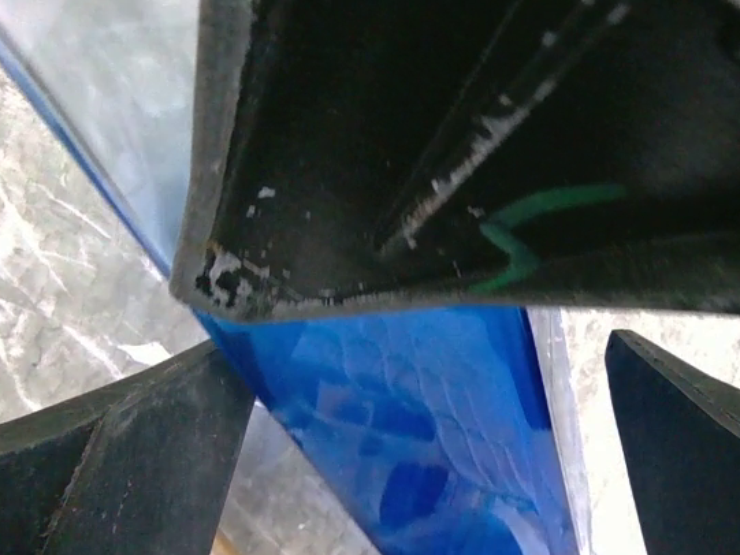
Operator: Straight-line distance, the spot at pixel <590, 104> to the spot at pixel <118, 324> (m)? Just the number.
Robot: 0.232
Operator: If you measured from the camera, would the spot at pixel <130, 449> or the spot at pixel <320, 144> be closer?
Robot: spot at pixel <320, 144>
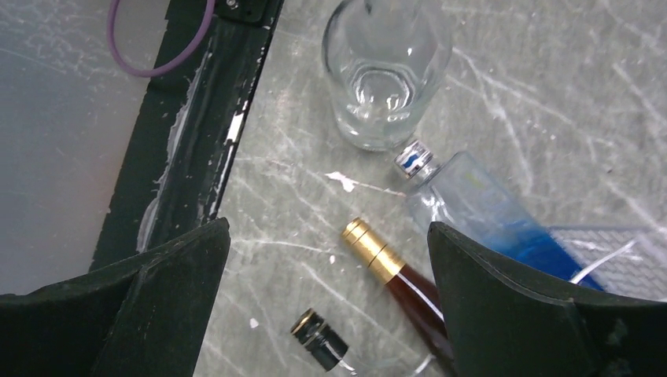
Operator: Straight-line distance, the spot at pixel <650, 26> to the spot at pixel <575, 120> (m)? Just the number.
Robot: 0.130
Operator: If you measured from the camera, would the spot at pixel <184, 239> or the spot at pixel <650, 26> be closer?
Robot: spot at pixel <184, 239>
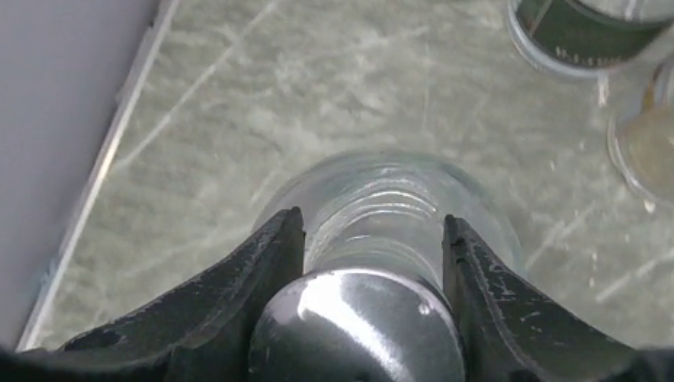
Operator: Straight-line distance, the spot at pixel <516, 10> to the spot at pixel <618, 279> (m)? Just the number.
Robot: 0.171
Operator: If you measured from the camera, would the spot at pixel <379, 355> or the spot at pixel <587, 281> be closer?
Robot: spot at pixel <379, 355>
